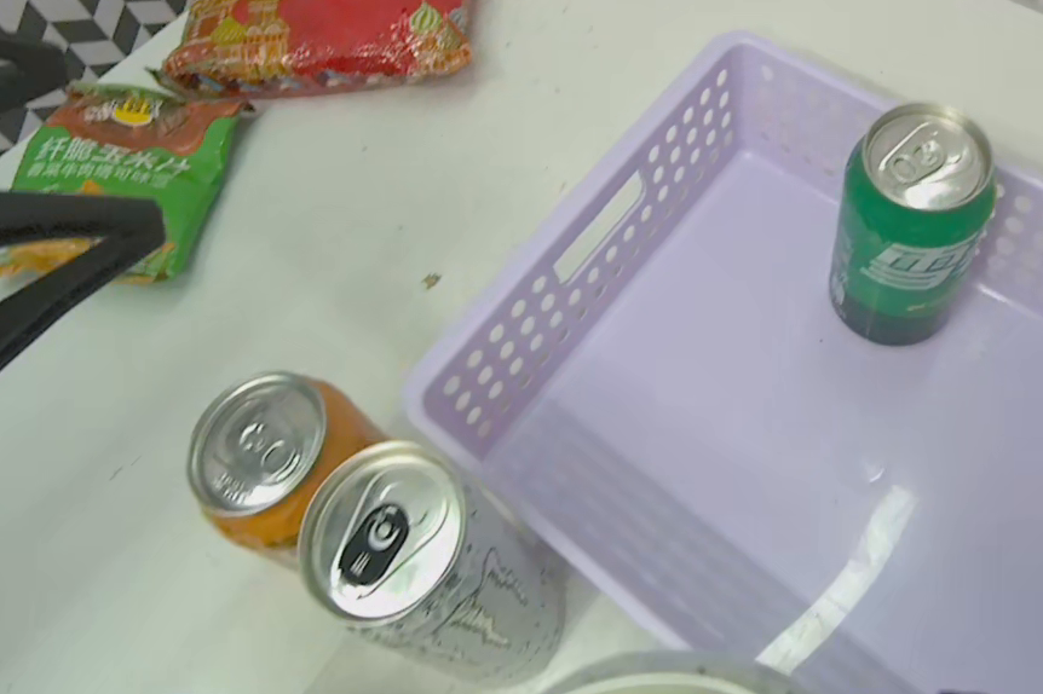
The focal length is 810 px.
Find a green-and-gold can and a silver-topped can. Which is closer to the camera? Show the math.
Green-and-gold can: at (921, 175), depth: about 33.6 cm
Silver-topped can: at (428, 573), depth: about 24.8 cm
Comparison: 24.8 < 33.6
Answer: silver-topped can
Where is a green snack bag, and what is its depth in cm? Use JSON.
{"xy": [122, 139], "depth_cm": 50.3}
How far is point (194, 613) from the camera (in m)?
0.389
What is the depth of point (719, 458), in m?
0.405
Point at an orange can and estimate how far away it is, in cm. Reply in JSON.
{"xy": [283, 427], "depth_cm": 31.2}
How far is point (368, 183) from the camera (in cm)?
51.1
